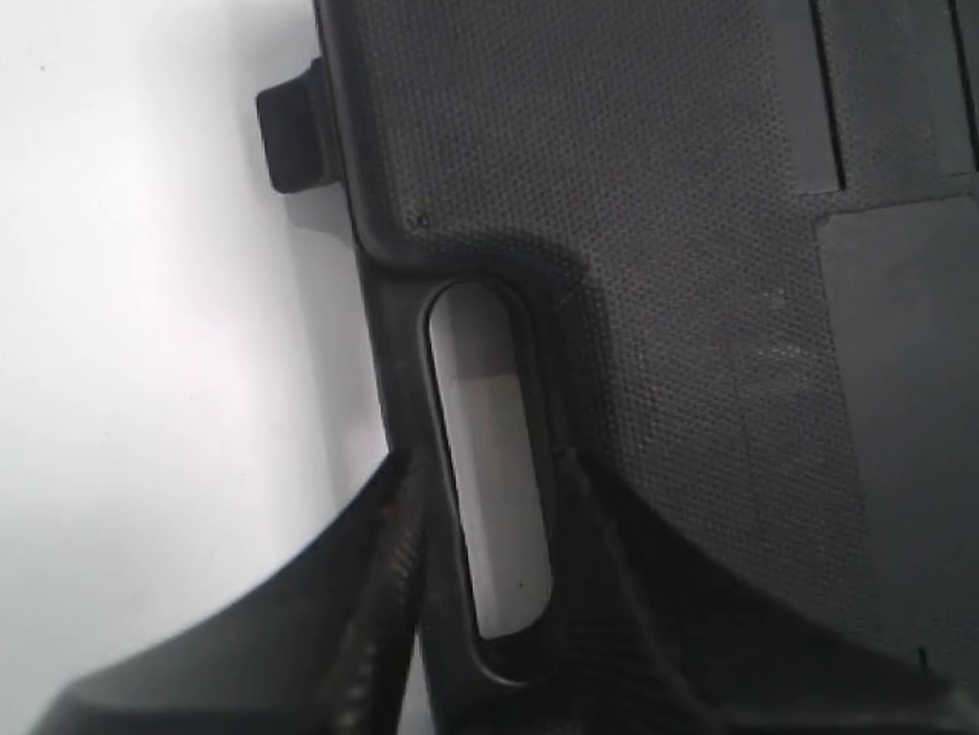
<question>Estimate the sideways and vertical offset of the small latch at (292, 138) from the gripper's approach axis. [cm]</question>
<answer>It's 5.2 centimetres left and 5.0 centimetres up in the gripper's frame.</answer>
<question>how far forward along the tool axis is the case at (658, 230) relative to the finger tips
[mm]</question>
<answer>Still 75 millimetres.</answer>
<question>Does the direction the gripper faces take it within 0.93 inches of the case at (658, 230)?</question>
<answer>no</answer>
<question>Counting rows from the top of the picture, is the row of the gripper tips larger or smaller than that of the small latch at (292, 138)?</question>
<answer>The row number is larger for the gripper tips.</answer>
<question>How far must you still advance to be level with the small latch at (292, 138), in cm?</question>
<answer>10.1 centimetres or so.</answer>
